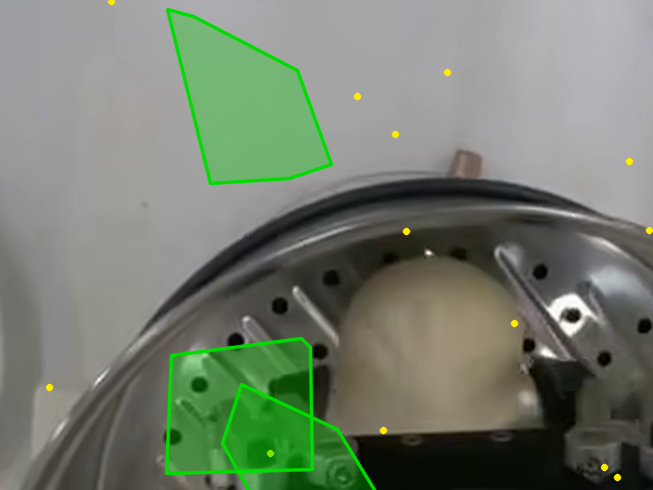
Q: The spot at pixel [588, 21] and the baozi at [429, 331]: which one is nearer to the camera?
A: baozi at [429, 331]
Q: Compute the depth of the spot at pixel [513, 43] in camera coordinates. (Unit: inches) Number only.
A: 14.9
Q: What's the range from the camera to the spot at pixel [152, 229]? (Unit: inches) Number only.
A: 15.7
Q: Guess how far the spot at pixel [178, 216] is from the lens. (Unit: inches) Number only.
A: 15.6
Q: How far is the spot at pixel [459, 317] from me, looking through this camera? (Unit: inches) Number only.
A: 9.3
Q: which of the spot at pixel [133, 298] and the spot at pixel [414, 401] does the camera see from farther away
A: spot at pixel [133, 298]
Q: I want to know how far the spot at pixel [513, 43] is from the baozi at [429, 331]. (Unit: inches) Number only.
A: 9.1
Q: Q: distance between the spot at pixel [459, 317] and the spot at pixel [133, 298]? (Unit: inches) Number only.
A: 9.8
